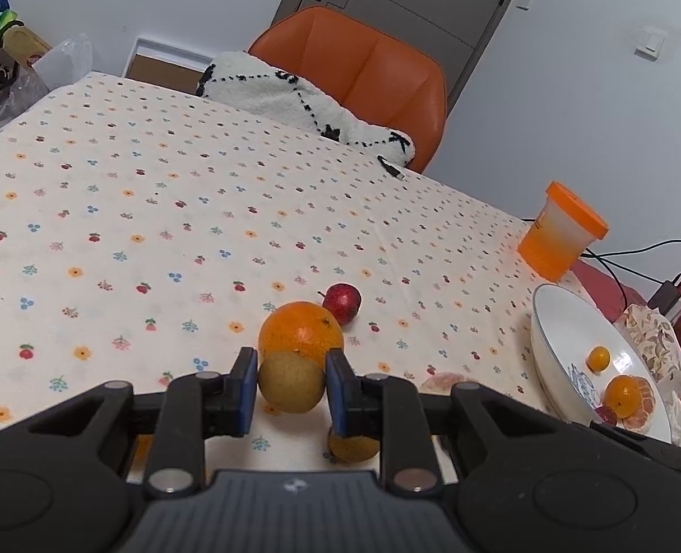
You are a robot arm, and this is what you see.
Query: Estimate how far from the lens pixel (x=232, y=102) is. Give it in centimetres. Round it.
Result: Pixel (x=232, y=102) sits about 75 centimetres away.
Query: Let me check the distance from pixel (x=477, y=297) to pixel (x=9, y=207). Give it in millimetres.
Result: It's about 366 millimetres.
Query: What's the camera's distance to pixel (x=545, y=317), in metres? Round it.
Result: About 0.36 metres.
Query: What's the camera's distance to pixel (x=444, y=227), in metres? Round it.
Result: Looks like 0.46 metres.
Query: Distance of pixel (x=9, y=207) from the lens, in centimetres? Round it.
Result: I'd say 18 centimetres.
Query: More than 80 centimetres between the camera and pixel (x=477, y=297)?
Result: No.
